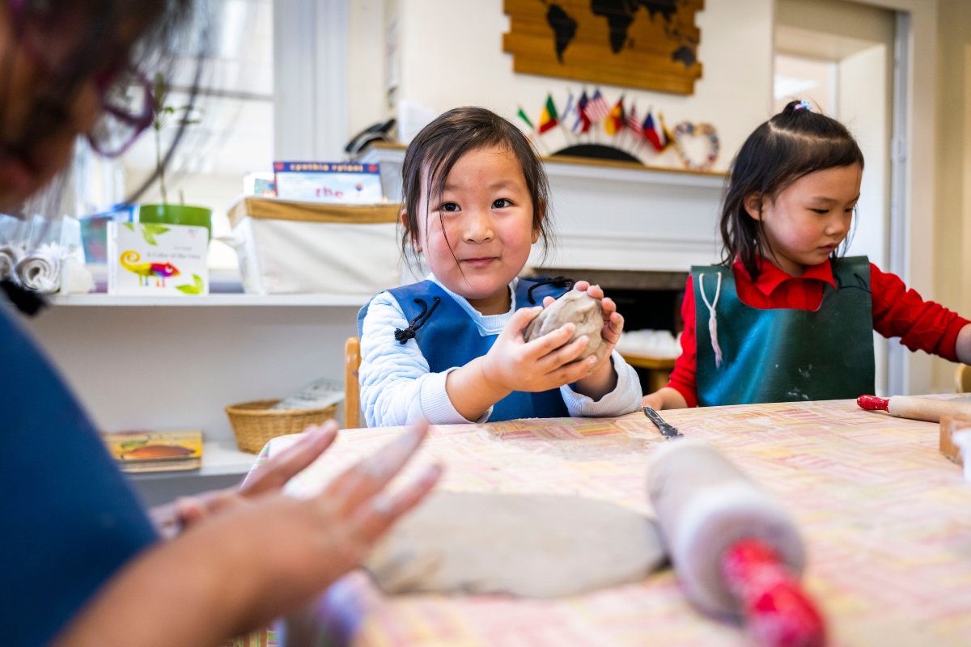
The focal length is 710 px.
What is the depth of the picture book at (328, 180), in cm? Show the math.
Edge pixels: (274, 182), (381, 183)
Real size ~ 28.4 cm
Apparent size = sqrt((381 - 274)**2 + (183 - 182)**2) = 107 px
Depth = focal length * real size / apparent size = 710 * 28.4 / 107 = 188.4 cm
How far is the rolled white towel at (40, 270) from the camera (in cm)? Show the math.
Edge pixels: (14, 272), (61, 272)
Real size ~ 10.8 cm
Apparent size = 61 - 14 = 47 px
Depth = focal length * real size / apparent size = 710 * 10.8 / 47 = 163.1 cm
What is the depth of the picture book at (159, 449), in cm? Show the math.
Edge pixels: (110, 453), (203, 449)
Real size ~ 23.2 cm
Apparent size = sqrt((203 - 110)**2 + (453 - 449)**2) = 93 px
Depth = focal length * real size / apparent size = 710 * 23.2 / 93 = 177.1 cm
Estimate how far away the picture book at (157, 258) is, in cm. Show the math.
Edge pixels: (107, 258), (208, 258)
Real size ~ 25.2 cm
Apparent size = 208 - 107 = 101 px
Depth = focal length * real size / apparent size = 710 * 25.2 / 101 = 177.1 cm
